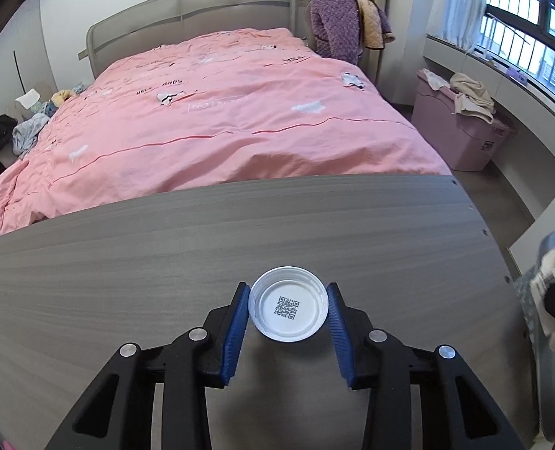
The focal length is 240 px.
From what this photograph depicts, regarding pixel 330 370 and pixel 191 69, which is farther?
pixel 191 69

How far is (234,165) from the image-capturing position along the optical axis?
36.4 centimetres

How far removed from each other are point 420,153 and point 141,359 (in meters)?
0.514

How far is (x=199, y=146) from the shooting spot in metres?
0.393

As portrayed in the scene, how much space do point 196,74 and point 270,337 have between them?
37.45 inches

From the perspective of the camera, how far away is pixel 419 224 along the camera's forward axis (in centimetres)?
17.4

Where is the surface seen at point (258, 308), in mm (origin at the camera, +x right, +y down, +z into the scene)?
(-10, 42, 115)

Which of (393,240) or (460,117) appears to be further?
(460,117)

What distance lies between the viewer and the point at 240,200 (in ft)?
0.633

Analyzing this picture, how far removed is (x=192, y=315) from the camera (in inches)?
5.32

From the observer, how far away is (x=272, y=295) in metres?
0.119

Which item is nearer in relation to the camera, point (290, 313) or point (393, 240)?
point (290, 313)

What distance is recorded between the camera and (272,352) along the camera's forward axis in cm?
12.1

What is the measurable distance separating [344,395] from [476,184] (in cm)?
165.1

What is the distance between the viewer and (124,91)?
2.449 ft

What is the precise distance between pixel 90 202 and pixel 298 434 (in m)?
0.489

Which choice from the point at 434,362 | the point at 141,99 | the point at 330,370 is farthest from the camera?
the point at 141,99

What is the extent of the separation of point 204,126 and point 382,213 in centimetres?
40.2

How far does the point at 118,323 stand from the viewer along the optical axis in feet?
0.422

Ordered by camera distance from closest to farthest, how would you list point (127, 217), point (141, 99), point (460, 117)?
point (127, 217) → point (141, 99) → point (460, 117)

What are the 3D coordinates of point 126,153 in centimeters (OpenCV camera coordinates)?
(-29.8, -14.5, 38.2)

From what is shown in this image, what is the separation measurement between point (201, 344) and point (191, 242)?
0.110 metres

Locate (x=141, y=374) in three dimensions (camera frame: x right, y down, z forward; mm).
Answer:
(-46, 49, 57)
